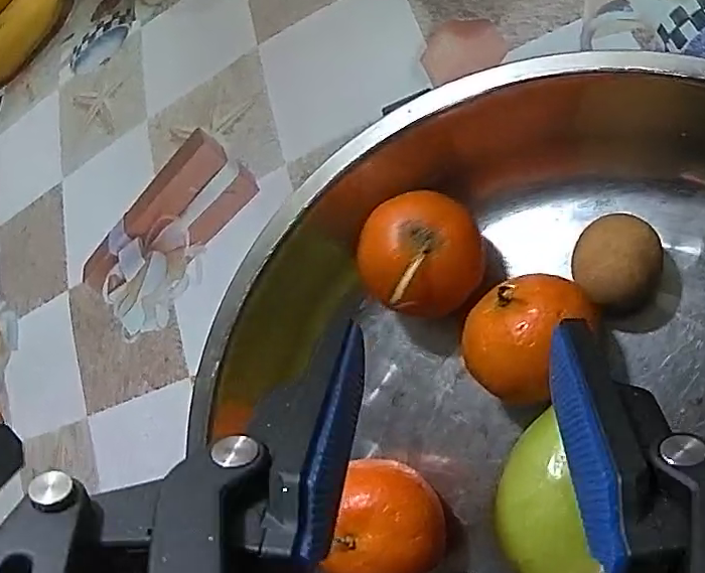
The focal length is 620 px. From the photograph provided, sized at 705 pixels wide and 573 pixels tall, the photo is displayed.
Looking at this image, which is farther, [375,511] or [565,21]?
[565,21]

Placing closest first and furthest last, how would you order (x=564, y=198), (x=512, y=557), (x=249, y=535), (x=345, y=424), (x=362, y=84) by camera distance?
(x=249, y=535)
(x=345, y=424)
(x=512, y=557)
(x=564, y=198)
(x=362, y=84)

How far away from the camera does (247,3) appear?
0.858 feet

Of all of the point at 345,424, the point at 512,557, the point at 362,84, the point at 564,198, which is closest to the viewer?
the point at 345,424

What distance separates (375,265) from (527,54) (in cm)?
9.2

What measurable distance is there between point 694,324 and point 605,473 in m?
0.11

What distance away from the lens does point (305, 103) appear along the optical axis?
0.23 metres

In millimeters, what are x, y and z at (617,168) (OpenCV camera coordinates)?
(79, -34, 170)

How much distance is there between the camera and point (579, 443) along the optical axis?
88 mm

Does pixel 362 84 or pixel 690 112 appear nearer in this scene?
pixel 690 112

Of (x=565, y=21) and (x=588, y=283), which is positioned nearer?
(x=588, y=283)

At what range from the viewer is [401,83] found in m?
0.21

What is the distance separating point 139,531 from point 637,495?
0.07 m

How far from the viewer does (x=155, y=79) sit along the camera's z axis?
0.28 m

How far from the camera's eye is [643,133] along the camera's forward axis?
15.9cm

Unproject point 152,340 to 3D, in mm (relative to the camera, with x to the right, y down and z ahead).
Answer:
(-83, 25, 248)

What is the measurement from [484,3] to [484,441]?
154mm

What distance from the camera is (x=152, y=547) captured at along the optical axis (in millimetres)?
68

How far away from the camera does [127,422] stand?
0.813ft

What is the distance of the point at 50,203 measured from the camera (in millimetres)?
300

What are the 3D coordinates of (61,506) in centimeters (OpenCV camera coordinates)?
(-4.0, 3.1, 7.5)

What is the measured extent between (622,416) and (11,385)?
30.5cm

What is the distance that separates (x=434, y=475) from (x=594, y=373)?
0.10 m
